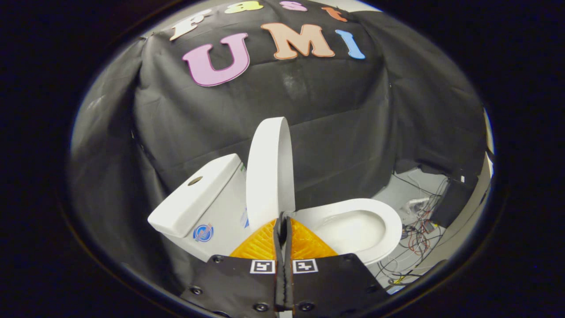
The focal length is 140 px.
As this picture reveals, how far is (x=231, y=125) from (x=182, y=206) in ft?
1.463

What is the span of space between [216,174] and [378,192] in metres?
1.005

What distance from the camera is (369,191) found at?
0.857 metres

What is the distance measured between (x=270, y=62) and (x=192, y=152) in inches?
21.70

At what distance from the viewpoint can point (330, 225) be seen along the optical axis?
0.480m

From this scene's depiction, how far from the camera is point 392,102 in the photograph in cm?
72.6

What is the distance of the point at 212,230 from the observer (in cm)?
22.4

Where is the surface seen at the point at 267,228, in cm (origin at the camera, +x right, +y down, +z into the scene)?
(-1.6, 6.4, 11.6)

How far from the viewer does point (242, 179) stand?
1.328ft

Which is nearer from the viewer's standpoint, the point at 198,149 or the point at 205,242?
the point at 205,242

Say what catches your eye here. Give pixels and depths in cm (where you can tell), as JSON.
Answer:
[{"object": "dark box", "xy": [450, 205]}, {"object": "white lid", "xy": [267, 172]}, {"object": "pale floor", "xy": [406, 194], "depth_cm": 72.5}]

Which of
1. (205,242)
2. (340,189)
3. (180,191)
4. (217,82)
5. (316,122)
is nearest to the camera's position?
(205,242)

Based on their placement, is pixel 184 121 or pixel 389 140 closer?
pixel 184 121

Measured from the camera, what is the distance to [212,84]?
45.0 cm

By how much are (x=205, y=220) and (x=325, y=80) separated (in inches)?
29.44

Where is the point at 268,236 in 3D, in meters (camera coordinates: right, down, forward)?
(-0.014, 0.066, 0.103)

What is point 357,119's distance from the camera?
2.269 ft

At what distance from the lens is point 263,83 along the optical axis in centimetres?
50.4
